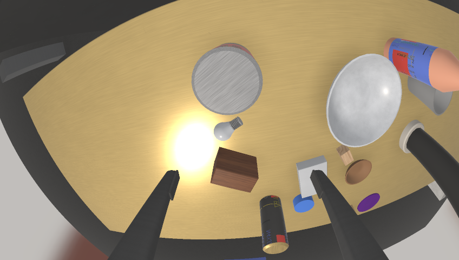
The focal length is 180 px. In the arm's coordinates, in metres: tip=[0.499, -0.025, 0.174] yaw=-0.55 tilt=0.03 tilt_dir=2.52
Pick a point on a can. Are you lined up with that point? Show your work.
Can: pixel (227, 79)
Going straight down, the gripper lands at: (242, 87)
Error right in the image ~ -0.018 m
Error up in the image ~ 0.038 m
Image right, in the arm's axes = (cos(yaw), sin(yaw)) = (cos(-0.55), sin(-0.55)) = (0.853, -0.523)
Image up, in the arm's axes = (-sin(yaw), cos(yaw)) = (0.523, 0.853)
Move = error right * image right + error up * image up = -0.018 * (0.853, -0.523) + 0.038 * (0.523, 0.853) = (0.005, 0.042) m
New position = tip + move = (0.499, -0.025) + (0.005, 0.042) = (0.504, 0.017) m
Distance to move = sqrt(0.005**2 + 0.042**2) = 0.042 m
Lined up (within 0.02 m)? 0.042 >= 0.02, so no
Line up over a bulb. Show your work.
Bulb: pixel (227, 129)
Going straight down, the gripper lands at: (242, 87)
Error right in the image ~ -0.023 m
Error up in the image ~ -0.064 m
Image right, in the arm's axes = (cos(yaw), sin(yaw)) = (cos(-0.55), sin(-0.55)) = (0.853, -0.523)
Image up, in the arm's axes = (-sin(yaw), cos(yaw)) = (0.523, 0.853)
Move = error right * image right + error up * image up = -0.023 * (0.853, -0.523) + (-0.064) * (0.523, 0.853) = (-0.053, -0.043) m
New position = tip + move = (0.499, -0.025) + (-0.053, -0.043) = (0.446, -0.068) m
Distance to move = sqrt((-0.053)**2 + (-0.043)**2) = 0.068 m
Lined up before the move (within 0.02 m)? 0.068 >= 0.02, so no
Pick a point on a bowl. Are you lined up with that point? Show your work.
Bowl: pixel (364, 100)
Going straight down, the gripper lands at: (242, 87)
Error right in the image ~ 0.234 m
Error up in the image ~ -0.005 m
Image right, in the arm's axes = (cos(yaw), sin(yaw)) = (cos(-0.55), sin(-0.55)) = (0.853, -0.523)
Image up, in the arm's axes = (-sin(yaw), cos(yaw)) = (0.523, 0.853)
Move = error right * image right + error up * image up = 0.234 * (0.853, -0.523) + (-0.005) * (0.523, 0.853) = (0.197, -0.127) m
New position = tip + move = (0.499, -0.025) + (0.197, -0.127) = (0.696, -0.152) m
Distance to move = sqrt(0.197**2 + (-0.127)**2) = 0.234 m
Lined up (within 0.02 m)? 0.234 >= 0.02, so no
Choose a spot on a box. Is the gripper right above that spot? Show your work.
Box: pixel (306, 173)
Going straight down, the gripper lands at: (242, 87)
Error right in the image ~ 0.137 m
Error up in the image ~ -0.164 m
Image right, in the arm's axes = (cos(yaw), sin(yaw)) = (cos(-0.55), sin(-0.55)) = (0.853, -0.523)
Image up, in the arm's axes = (-sin(yaw), cos(yaw)) = (0.523, 0.853)
Move = error right * image right + error up * image up = 0.137 * (0.853, -0.523) + (-0.164) * (0.523, 0.853) = (0.031, -0.212) m
New position = tip + move = (0.499, -0.025) + (0.031, -0.212) = (0.530, -0.237) m
Distance to move = sqrt(0.031**2 + (-0.212)**2) = 0.214 m
Lined up (within 0.02 m)? 0.214 >= 0.02, so no
